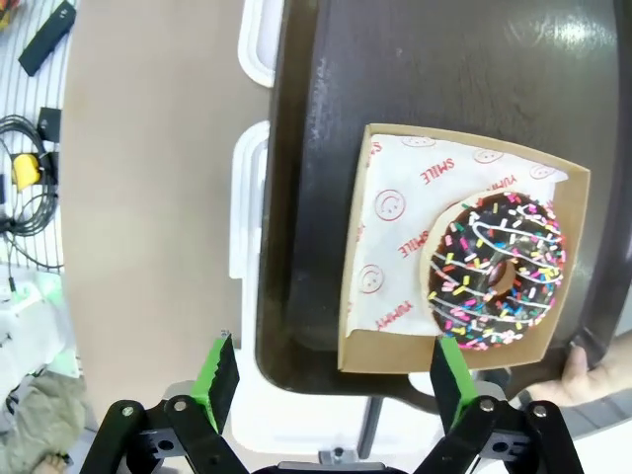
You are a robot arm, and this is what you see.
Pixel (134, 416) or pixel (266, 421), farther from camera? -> pixel (266, 421)
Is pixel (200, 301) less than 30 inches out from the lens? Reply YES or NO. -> YES
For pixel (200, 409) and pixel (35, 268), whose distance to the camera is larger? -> pixel (35, 268)
